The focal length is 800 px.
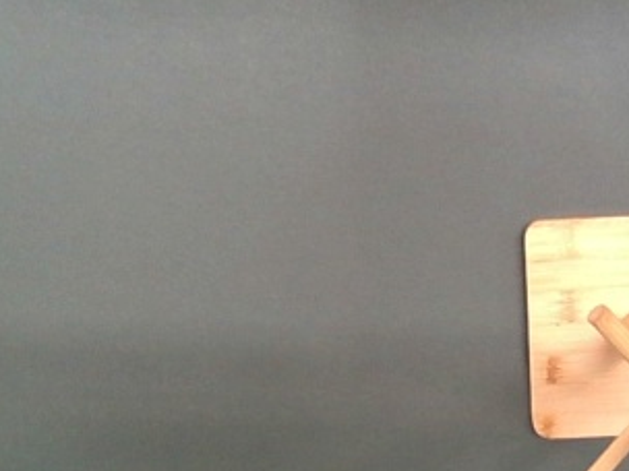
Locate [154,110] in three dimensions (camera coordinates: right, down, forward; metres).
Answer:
(-0.111, -0.088, 0.599)

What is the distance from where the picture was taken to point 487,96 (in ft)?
1.808

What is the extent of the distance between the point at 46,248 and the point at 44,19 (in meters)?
0.164

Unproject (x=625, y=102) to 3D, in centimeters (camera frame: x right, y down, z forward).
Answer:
(21.5, -9.3, 53.3)

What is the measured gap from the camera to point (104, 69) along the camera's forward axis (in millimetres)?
602

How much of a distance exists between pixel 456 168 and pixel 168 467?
31.6 cm

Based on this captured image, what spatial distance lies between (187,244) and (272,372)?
0.113m

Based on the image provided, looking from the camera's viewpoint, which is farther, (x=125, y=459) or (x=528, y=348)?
(x=125, y=459)

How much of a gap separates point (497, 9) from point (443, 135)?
0.094m

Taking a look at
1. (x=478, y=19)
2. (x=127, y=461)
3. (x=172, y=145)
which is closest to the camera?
(x=478, y=19)

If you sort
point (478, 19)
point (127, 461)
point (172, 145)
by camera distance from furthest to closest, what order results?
point (127, 461)
point (172, 145)
point (478, 19)

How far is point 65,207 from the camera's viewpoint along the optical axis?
621mm

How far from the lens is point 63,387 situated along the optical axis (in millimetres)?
640

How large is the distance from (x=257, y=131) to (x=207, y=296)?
127 mm

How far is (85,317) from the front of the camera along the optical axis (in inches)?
24.76

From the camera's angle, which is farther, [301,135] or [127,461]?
[127,461]

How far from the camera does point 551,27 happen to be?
53.7 centimetres

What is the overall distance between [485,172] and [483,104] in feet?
0.156

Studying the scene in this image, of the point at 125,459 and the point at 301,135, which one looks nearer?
the point at 301,135

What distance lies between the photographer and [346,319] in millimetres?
590

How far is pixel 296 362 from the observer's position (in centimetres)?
60.2

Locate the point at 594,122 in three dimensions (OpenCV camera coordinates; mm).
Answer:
(195, -79, 538)

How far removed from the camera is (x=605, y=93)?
0.535 metres
